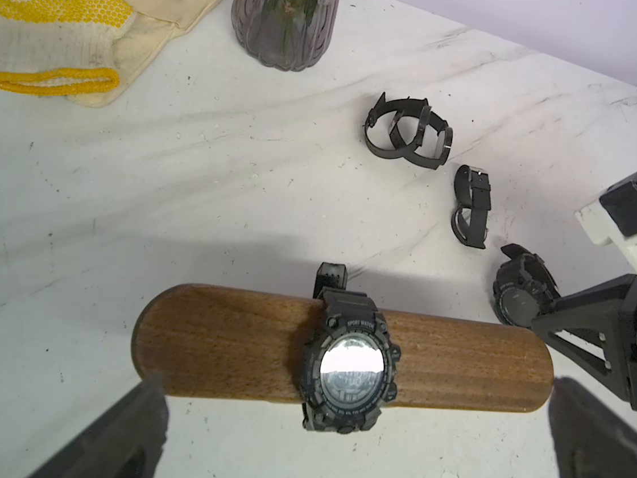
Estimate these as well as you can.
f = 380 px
Distance from the fingertips to the slim black watch: 313 mm.
